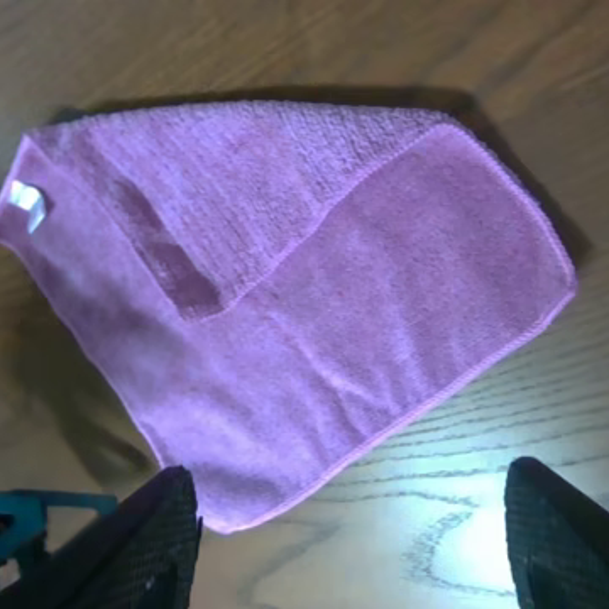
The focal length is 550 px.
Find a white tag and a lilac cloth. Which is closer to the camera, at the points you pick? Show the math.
White tag: pixel (27, 200), depth ≈ 38.5 cm
Lilac cloth: pixel (295, 259), depth ≈ 30.3 cm
Compare the depths: 30.3 < 38.5
Answer: lilac cloth
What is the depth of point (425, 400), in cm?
28.0
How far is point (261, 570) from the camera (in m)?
0.361
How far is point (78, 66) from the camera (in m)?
0.358
